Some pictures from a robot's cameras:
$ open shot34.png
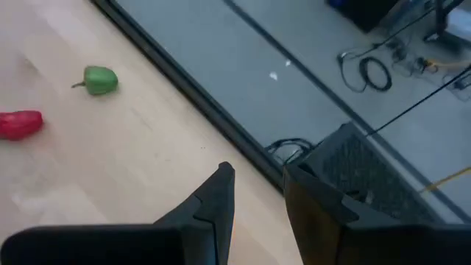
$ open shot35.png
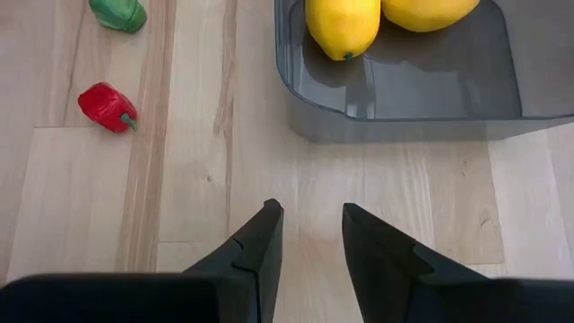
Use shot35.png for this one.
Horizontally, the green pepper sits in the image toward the left.
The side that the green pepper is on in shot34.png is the left.
